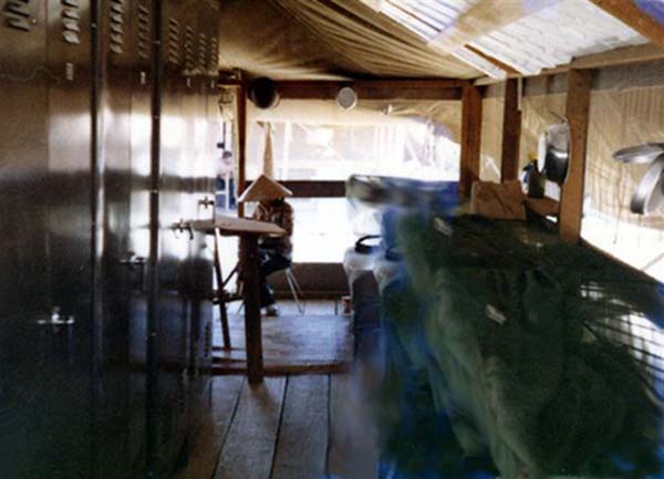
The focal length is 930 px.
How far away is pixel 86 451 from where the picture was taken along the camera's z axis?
2.50 metres

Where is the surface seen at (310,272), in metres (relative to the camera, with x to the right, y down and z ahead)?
(-0.20, 0.31, 8.64)

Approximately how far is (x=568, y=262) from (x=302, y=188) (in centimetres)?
484

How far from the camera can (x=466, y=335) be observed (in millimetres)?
2840

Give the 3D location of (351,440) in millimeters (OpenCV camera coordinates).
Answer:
(101, 1049, 4852)

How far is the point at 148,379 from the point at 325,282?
5.25 meters

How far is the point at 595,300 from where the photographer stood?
3.14 meters

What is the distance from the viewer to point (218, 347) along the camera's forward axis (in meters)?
6.32

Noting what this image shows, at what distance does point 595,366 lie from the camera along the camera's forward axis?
8.33ft

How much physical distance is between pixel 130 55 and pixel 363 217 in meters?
4.83

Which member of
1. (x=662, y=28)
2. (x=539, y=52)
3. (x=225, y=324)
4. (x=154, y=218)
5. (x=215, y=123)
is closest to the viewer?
(x=662, y=28)

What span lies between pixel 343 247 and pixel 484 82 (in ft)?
14.6

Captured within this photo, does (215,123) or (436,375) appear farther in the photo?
(215,123)

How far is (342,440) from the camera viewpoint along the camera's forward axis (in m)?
4.82

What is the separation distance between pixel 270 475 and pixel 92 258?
2079mm

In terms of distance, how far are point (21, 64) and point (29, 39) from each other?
0.08 meters

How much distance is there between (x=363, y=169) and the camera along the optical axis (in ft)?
37.1

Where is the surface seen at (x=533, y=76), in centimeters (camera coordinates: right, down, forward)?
(111, -89, 511)

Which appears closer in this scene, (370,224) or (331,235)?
(370,224)

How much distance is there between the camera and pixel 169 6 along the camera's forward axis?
3594 millimetres

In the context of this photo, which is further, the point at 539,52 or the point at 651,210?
the point at 539,52

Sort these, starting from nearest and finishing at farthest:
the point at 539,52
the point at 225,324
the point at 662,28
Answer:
the point at 662,28, the point at 539,52, the point at 225,324

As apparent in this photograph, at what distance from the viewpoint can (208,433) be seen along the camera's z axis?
15.7 feet
